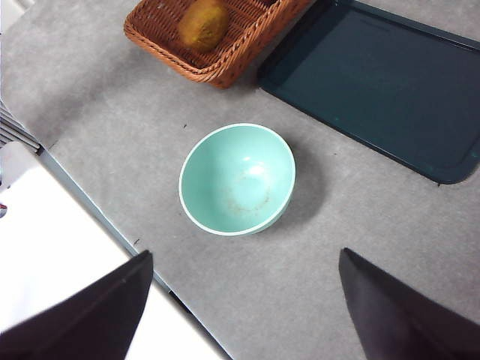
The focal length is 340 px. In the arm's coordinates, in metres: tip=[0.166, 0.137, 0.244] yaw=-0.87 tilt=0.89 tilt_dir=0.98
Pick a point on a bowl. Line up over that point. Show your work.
Bowl: at (238, 179)
Going straight down, the gripper lands at: (320, 317)
Gap right in the image: about -0.078 m
Gap up in the image: about 0.146 m
Image right, in the arm's axes = (cos(yaw), sin(yaw)) = (cos(-0.87), sin(-0.87)) = (0.645, -0.764)
Image up, in the arm's axes = (-sin(yaw), cos(yaw)) = (0.764, 0.645)
Move = gap right * image right + gap up * image up = -0.078 * (0.645, -0.764) + 0.146 * (0.764, 0.645) = (0.061, 0.154) m
New position = tip + move = (0.166, 0.137) + (0.061, 0.154) = (0.227, 0.291) m
Length of the move = sqrt(0.061^2 + 0.154^2) = 0.166 m
Already lined up (within 0.02 m)? 0.166 >= 0.02, so no
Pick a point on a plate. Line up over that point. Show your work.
Plate: at (382, 83)
Going straight down, the gripper lands at: (320, 317)
Gap right in the image: about 0.093 m
Gap up in the image: about 0.242 m
Image right, in the arm's axes = (cos(yaw), sin(yaw)) = (cos(-0.87), sin(-0.87)) = (0.645, -0.764)
Image up, in the arm's axes = (-sin(yaw), cos(yaw)) = (0.764, 0.645)
Move = gap right * image right + gap up * image up = 0.093 * (0.645, -0.764) + 0.242 * (0.764, 0.645) = (0.245, 0.085) m
New position = tip + move = (0.166, 0.137) + (0.245, 0.085) = (0.411, 0.222) m
Length of the move = sqrt(0.245^2 + 0.085^2) = 0.259 m
Already lined up (within 0.02 m)? 0.259 >= 0.02, so no
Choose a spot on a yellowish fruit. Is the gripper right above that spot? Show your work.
Yellowish fruit: at (203, 22)
Going straight down, the gripper lands at: (320, 317)
Gap right in the image: about -0.111 m
Gap up in the image: about 0.352 m
Image right, in the arm's axes = (cos(yaw), sin(yaw)) = (cos(-0.87), sin(-0.87)) = (0.645, -0.764)
Image up, in the arm's axes = (-sin(yaw), cos(yaw)) = (0.764, 0.645)
Move = gap right * image right + gap up * image up = -0.111 * (0.645, -0.764) + 0.352 * (0.764, 0.645) = (0.197, 0.312) m
New position = tip + move = (0.166, 0.137) + (0.197, 0.312) = (0.363, 0.449) m
Length of the move = sqrt(0.197^2 + 0.312^2) = 0.369 m
Lined up (within 0.02 m)? 0.369 >= 0.02, so no
